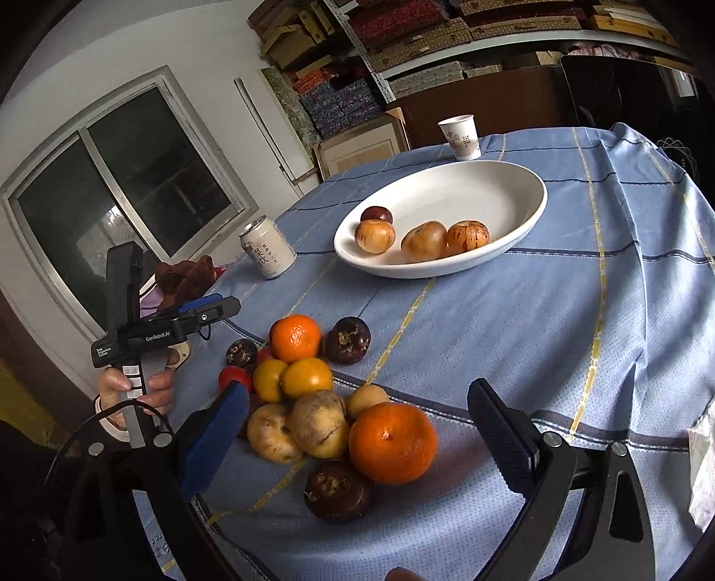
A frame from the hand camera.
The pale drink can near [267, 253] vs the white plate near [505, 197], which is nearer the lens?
white plate
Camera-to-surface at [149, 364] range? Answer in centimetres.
21.6
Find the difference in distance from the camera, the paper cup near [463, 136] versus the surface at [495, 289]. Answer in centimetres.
20.9
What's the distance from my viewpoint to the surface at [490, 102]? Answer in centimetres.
87.9
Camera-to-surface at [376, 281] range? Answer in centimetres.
28.9
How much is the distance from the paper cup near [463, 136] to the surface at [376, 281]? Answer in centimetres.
35.9
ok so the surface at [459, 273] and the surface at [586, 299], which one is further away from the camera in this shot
surface at [459, 273]
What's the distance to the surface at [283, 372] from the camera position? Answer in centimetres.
20.3
